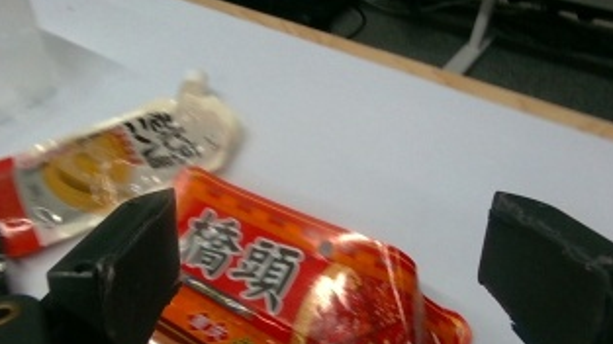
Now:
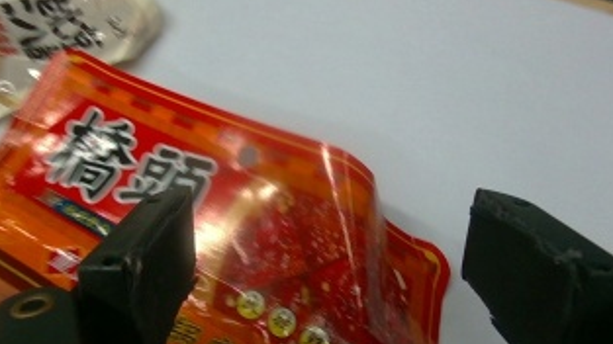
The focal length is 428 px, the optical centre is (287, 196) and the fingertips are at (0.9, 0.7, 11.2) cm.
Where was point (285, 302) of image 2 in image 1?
out of view
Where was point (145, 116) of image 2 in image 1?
[247, 216]
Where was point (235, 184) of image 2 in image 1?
[318, 269]
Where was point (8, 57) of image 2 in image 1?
[137, 167]
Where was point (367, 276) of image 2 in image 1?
[415, 335]
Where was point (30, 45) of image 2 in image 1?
[149, 156]
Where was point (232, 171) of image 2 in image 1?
[314, 259]
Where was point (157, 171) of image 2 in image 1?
[259, 257]
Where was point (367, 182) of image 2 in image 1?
[411, 269]
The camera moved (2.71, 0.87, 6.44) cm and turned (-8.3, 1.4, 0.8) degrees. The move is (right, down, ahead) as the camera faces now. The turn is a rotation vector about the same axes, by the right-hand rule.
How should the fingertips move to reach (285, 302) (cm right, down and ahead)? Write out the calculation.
Same point in image 1: out of view, so can't triangulate
Estimated depth ≈ 12.6 cm
Right of the camera = (x - centre x) × depth / focal length = (285 - 287) × 12.6 / 428 = -0.1 cm
Down from the camera = (y - centre y) × depth / focal length = (302 - 196) × 12.6 / 428 = 3.1 cm
Offset = (right, down, depth) - fingertips = (-0.1, 3.1, 12.6) - (0.9, 0.7, 11.2) = (-1.0, 2.4, 1.4) cm
If I closed now, would that point be between the fingertips? no
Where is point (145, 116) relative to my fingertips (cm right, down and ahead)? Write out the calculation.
Same point in image 1: (247, 216)
Lens distortion: small
With the camera's turn undone = (247, 216) rotated by (8.3, -1.4, -0.8) degrees = (236, 154)
Parallax in x = 236 - 145 = 91 px
Pixels from centre = 236 - 287 = -51 px
Depth = (focal length × move right - pixels from centre × move ahead) / parallax = (428 × 2.71 - (-51) × 6.44) / 91 = (1159.88 - (-328.44)) / 91 = 1488.32 / 91 = 16.4 cm
Right of the camera = (x - centre x) × depth / focal length = (145 - 287) × 16.4 / 428 = -5.4 cm
Down from the camera = (y - centre y) × depth / focal length = (116 - 196) × 16.4 / 428 = -3.1 cm
Offset = (right, down, depth) - fingertips = (-5.4, -3.1, 16.4) - (0.9, 0.7, 11.2) = (-6.3, -3.8, 5.2) cm
If I closed now, would that point be between the fingertips? no
